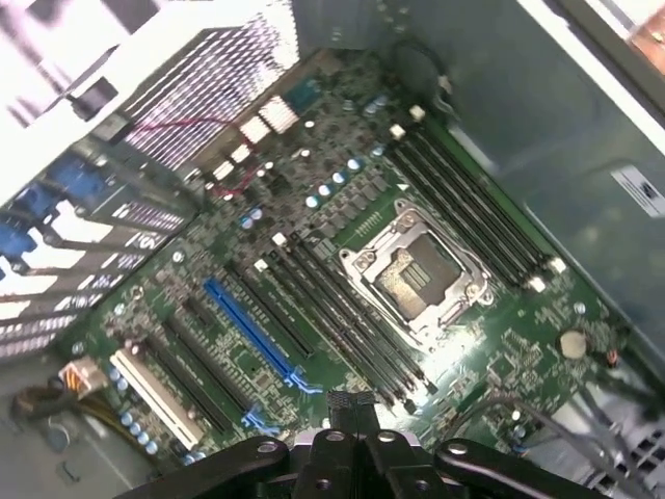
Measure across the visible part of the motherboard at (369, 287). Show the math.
Real span: about 31.1 cm
Edge pixels: (175, 461), (491, 180)
Span in pixels = sqrt((491 - 175)^2 + (461 - 180)^2) = 423 px
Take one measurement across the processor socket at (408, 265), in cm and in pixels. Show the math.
Real span: about 8.2 cm
Edge pixels: (378, 235), (457, 316)
Span in pixels = sqrt((457 - 378)^2 + (316 - 235)^2) = 113 px
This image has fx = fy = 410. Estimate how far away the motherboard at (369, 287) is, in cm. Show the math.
Depth = focal length * real span / span in pixels = 410 * 31.1 / 423 = 30.1 cm
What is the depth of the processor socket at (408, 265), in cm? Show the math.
Depth = focal length * real span / span in pixels = 410 * 8.2 / 113 = 29.8 cm
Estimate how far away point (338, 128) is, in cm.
30.7
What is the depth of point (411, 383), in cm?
29.5
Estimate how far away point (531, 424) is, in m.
0.294
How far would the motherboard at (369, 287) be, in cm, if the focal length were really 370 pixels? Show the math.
Depth = focal length * real span / span in pixels = 370 * 31.1 / 423 = 27.2 cm
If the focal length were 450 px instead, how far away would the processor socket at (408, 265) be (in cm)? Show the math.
Depth = focal length * real span / span in pixels = 450 * 8.2 / 113 = 32.7 cm
